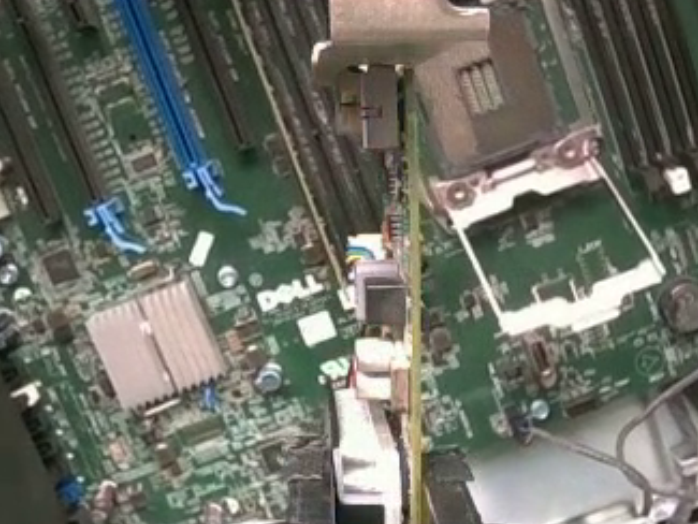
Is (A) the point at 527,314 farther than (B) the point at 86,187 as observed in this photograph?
No

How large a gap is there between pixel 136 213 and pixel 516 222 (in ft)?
0.50

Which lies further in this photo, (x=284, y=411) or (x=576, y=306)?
(x=284, y=411)

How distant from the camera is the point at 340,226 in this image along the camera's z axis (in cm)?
33.6

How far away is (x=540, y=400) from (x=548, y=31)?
0.495 feet

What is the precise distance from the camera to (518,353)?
1.163 feet

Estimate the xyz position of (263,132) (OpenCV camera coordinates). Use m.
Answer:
(-0.034, -0.051, 0.331)

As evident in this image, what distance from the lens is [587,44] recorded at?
0.33 m

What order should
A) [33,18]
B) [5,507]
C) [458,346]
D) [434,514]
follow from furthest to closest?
[458,346], [33,18], [5,507], [434,514]

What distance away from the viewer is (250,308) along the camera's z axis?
34.5cm

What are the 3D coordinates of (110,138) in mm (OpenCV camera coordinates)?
(-94, -49, 329)

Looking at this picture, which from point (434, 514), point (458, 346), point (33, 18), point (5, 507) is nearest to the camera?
point (434, 514)

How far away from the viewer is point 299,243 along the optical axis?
13.42 inches

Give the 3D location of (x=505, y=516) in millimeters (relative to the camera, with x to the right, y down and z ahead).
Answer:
(70, 113, 385)

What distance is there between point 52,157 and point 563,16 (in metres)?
0.21

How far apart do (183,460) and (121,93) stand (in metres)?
0.15

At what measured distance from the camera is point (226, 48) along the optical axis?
32.4 cm

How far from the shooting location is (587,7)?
1.066 ft

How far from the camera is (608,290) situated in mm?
300

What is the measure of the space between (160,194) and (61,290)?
0.186ft

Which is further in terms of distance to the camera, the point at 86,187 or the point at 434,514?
the point at 86,187

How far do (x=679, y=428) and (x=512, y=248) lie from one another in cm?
12.0

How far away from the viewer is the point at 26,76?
12.70 inches
